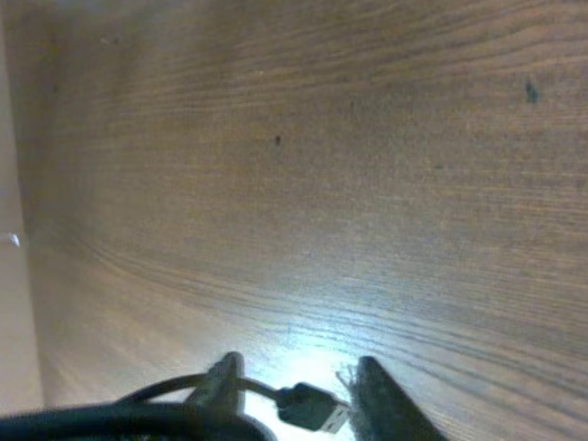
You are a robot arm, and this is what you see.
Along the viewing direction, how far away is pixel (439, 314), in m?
Its depth is about 0.22 meters.
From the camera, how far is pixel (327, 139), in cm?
Roughly 26 centimeters from the viewpoint.
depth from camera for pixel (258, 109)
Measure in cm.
Roughly 30 centimeters from the viewpoint.
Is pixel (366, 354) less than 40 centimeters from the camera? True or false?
true
